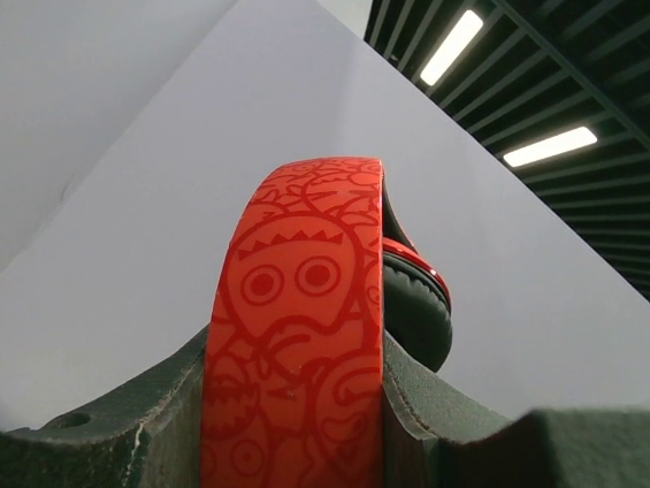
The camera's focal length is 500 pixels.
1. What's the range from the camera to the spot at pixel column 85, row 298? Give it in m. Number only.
0.880
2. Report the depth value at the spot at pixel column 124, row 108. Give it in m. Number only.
0.819
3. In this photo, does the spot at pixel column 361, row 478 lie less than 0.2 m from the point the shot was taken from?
Yes
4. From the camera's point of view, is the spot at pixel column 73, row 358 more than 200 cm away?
No
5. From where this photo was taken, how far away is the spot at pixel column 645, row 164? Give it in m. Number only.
2.614
